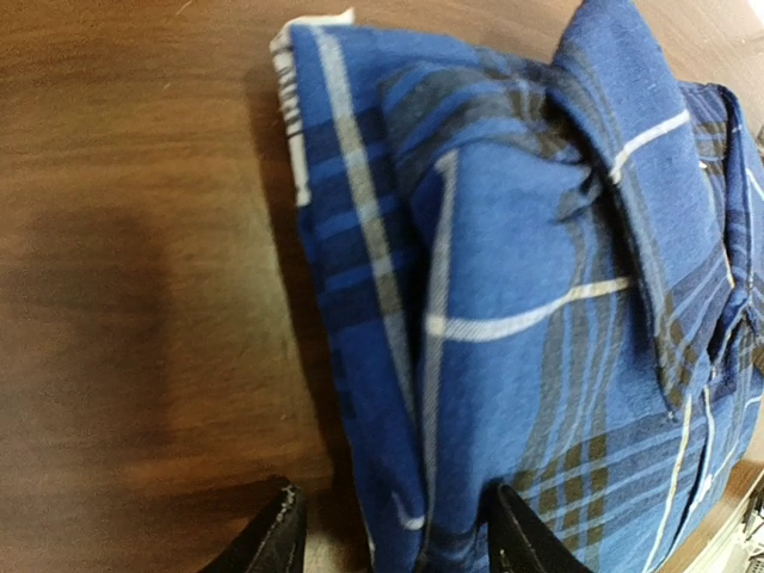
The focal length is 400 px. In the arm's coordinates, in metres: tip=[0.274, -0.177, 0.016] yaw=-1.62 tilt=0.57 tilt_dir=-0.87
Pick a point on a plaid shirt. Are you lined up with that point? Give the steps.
Plaid shirt: at (534, 235)
Where the gripper would land: (396, 506)
Offset right in the image ≈ 0.013 m
Offset up in the image ≈ 0.066 m
Image right, in the arm's axes = (cos(yaw), sin(yaw)) = (cos(-1.62), sin(-1.62)) = (-0.049, -0.999)
Image up, in the arm's axes = (-sin(yaw), cos(yaw)) = (0.999, -0.049)
Move = offset right × image right + offset up × image up = 0.013 × (-0.049, -0.999) + 0.066 × (0.999, -0.049) = (0.065, -0.016) m
Goal = tip + move = (0.274, -0.177) + (0.065, -0.016) = (0.339, -0.193) m
Length of the move = √(0.065² + (-0.016)²) = 0.067 m
Lined up (within 0.02 m)? 0.067 ≥ 0.02, so no
